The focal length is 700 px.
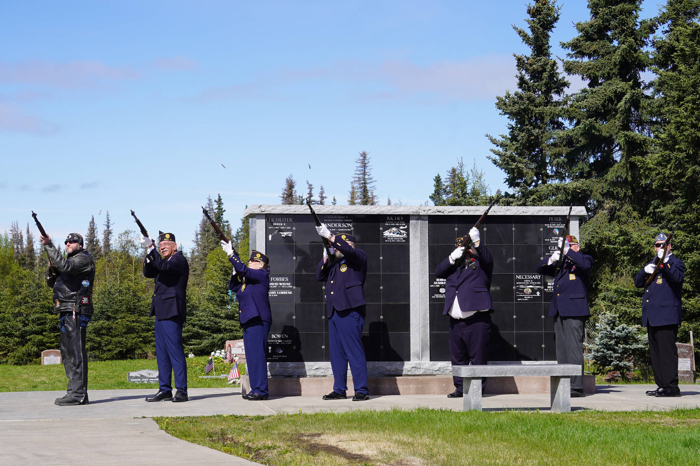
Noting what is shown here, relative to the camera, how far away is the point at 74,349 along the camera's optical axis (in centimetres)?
863

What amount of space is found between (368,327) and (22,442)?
552cm

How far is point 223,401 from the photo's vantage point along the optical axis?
8.95 m

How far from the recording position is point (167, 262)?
352 inches

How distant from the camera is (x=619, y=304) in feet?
59.9

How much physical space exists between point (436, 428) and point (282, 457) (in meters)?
1.65

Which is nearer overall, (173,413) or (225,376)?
(173,413)

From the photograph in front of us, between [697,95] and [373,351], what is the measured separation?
35.7 ft

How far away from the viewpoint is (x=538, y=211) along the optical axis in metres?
10.9

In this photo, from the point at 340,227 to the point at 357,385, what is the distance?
98.6 inches

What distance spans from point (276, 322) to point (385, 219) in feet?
7.46

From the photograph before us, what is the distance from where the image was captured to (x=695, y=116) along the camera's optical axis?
1647 cm

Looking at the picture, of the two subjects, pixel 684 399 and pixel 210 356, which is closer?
pixel 684 399

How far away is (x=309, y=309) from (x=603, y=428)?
4916 millimetres

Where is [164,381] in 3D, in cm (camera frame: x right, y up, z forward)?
(-241, -193, 908)

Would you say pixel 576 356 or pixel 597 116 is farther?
pixel 597 116

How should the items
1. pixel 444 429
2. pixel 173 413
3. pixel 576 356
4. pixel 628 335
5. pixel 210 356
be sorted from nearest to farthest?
pixel 444 429
pixel 173 413
pixel 576 356
pixel 628 335
pixel 210 356

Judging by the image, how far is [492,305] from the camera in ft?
31.8

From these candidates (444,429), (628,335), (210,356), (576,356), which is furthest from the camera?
(210,356)

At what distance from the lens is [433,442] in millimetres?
5777

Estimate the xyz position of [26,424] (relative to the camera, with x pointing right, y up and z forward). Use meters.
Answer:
(-3.20, -1.90, 6.92)

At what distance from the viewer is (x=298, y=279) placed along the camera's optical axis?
10383 millimetres

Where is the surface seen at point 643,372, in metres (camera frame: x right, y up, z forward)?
(6.39, -3.04, 15.23)
